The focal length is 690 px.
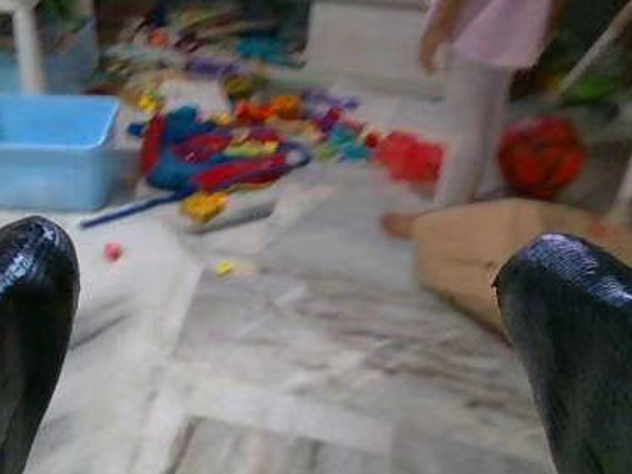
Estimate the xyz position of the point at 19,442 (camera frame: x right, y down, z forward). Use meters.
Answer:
(-0.035, 0.024, 0.078)

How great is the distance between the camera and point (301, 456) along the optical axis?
1.039 m

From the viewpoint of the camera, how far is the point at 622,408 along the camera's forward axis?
0.259ft

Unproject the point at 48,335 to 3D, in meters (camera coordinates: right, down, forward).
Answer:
(-0.034, 0.013, 0.084)

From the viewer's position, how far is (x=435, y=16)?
4.151 ft

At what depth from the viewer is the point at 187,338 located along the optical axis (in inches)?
47.49

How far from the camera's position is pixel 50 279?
85mm

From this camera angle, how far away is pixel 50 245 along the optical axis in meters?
0.088

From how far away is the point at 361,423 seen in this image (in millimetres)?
1099

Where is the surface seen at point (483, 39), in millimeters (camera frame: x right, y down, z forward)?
(297, -357, 1283)

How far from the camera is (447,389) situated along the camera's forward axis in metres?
1.172

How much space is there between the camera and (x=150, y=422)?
1.057 meters

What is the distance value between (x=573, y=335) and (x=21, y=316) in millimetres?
66
